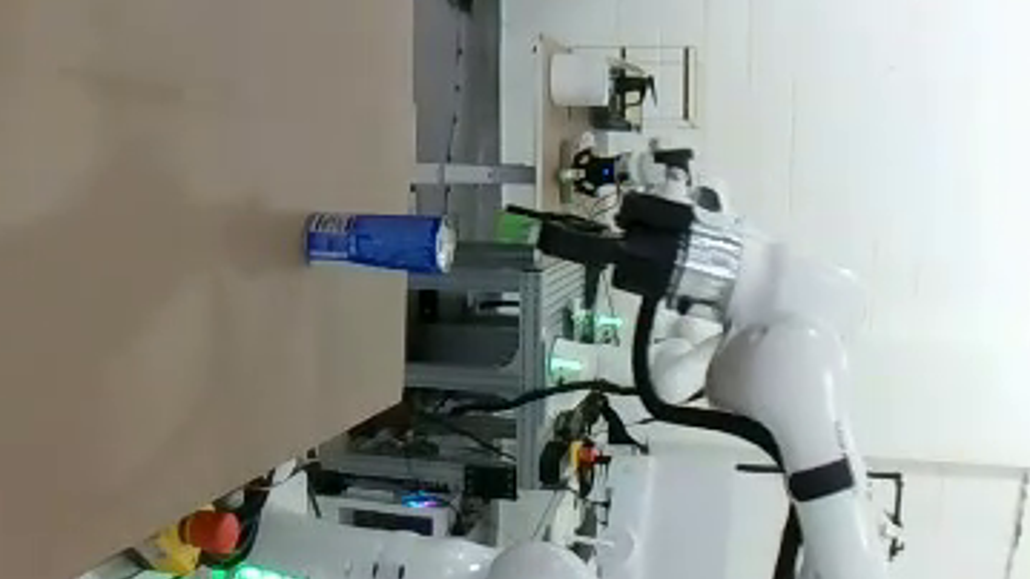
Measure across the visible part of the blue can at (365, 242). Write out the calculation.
Real size: about 13.6 cm
Edge pixels: (307, 240), (454, 245)
Size in the image = sqrt((454 - 307)^2 + (245 - 240)^2) = 147 px
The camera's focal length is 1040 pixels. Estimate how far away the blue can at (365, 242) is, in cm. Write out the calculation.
Distance from the camera = focal length * real size / size in the image = 1040 * 13.6 / 147 = 96.2 cm
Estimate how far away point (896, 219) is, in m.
3.860
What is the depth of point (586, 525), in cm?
293.4
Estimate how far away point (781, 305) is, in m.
0.889
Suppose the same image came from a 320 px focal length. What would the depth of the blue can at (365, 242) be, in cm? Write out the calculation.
Distance from the camera = focal length * real size / size in the image = 320 * 13.6 / 147 = 29.6 cm
